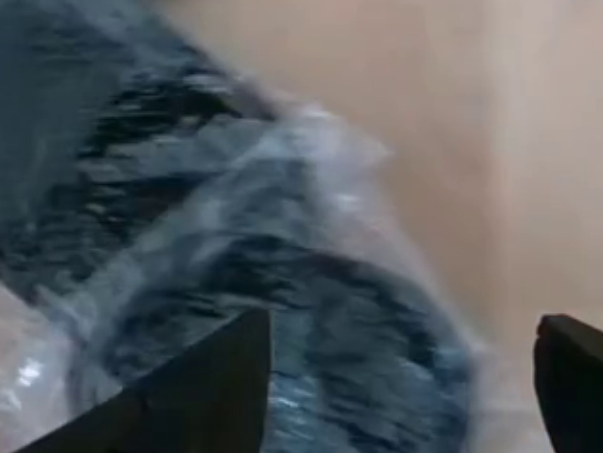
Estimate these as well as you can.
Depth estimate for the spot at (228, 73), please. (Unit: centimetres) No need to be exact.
About 15 cm
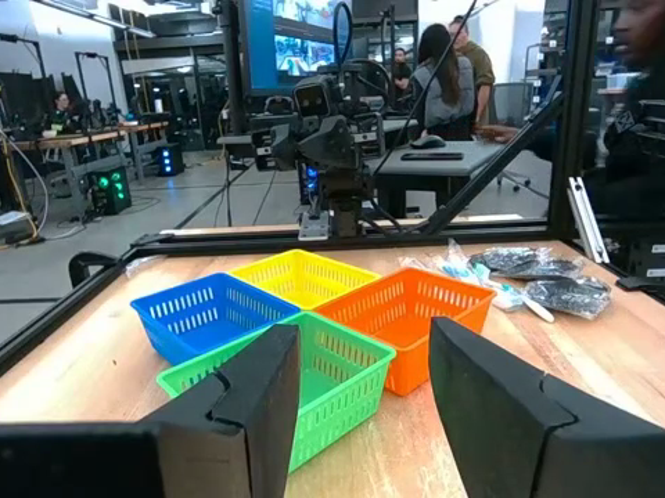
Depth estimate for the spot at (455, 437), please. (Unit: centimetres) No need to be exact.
About 9 cm
